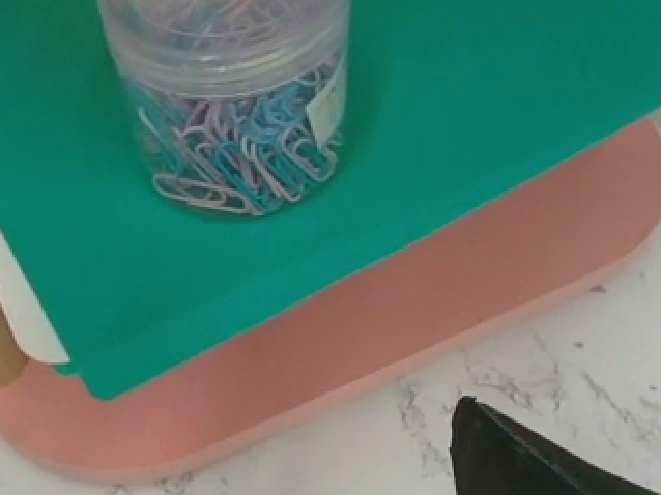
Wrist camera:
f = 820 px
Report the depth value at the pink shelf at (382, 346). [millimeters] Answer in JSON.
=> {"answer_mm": 392}
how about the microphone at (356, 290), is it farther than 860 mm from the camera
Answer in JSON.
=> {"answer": null}
